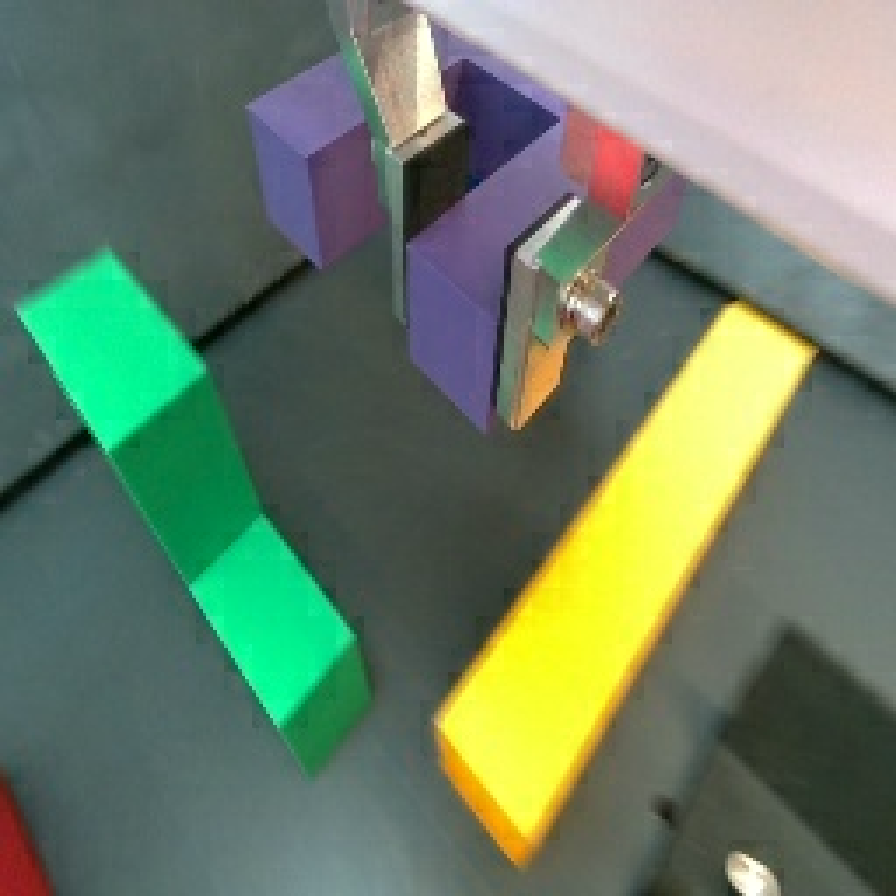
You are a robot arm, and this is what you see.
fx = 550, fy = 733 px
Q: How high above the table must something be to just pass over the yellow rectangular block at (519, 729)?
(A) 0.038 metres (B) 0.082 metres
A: (A) 0.038 metres
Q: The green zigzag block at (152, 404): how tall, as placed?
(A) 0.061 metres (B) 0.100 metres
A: (B) 0.100 metres
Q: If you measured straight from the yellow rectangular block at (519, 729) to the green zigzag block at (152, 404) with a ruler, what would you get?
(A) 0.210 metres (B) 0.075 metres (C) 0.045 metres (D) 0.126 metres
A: (D) 0.126 metres
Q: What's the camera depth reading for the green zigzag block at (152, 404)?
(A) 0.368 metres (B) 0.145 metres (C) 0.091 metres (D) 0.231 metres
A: (B) 0.145 metres
